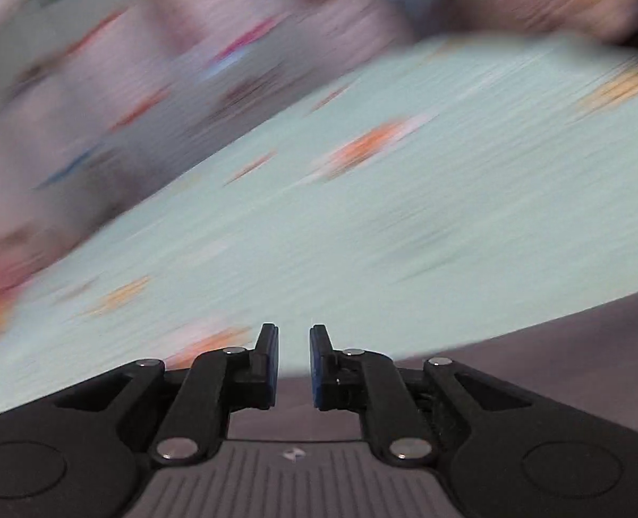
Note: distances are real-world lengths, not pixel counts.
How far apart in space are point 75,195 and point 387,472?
267.9 centimetres

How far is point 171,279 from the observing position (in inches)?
20.68

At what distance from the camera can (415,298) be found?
0.257 metres

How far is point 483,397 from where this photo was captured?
76mm

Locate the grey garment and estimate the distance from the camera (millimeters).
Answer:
(587, 344), 157 millimeters

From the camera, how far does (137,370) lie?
8.4 centimetres

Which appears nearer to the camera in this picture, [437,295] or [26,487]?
[26,487]

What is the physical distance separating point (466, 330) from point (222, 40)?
2102 millimetres

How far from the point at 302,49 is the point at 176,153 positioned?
0.927 metres

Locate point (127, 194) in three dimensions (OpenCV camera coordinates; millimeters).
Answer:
(-1180, -391, 2221)

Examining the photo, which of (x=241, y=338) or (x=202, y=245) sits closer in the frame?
(x=241, y=338)

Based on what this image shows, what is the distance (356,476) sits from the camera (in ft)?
0.178

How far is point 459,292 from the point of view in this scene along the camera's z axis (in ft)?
0.784

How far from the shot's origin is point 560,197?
0.823 feet

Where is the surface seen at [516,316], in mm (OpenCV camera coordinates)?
(109, 33, 199)

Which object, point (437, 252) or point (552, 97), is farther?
point (552, 97)

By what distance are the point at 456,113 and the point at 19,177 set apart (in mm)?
2712

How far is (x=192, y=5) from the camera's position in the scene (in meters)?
1.720
